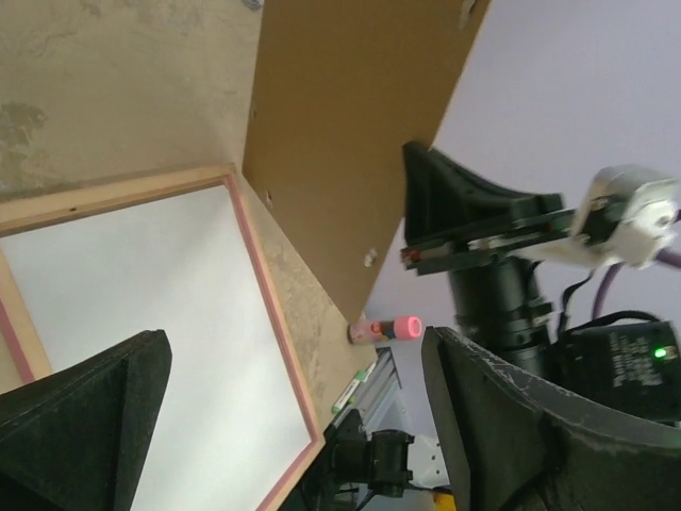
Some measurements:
Of pixel (273,392) and pixel (498,276), the one in front from the camera's view is pixel (498,276).
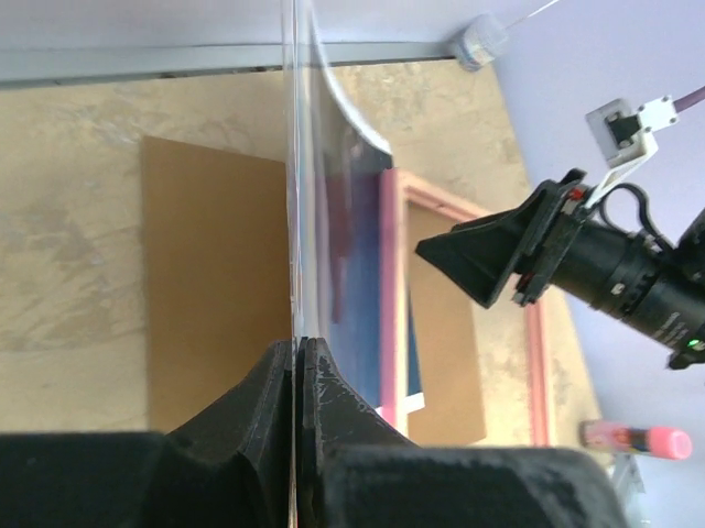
Of pixel (40,386) and pixel (448,426), the one in front from the camera's view is pixel (40,386).
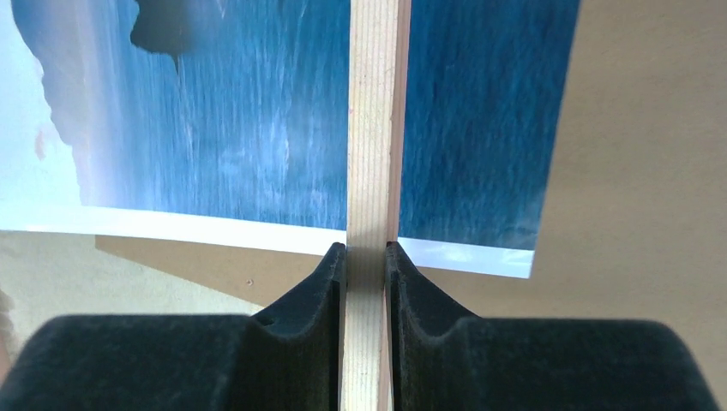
Of pixel (555,32) and pixel (359,39), the one in front from the camera's view is pixel (359,39).
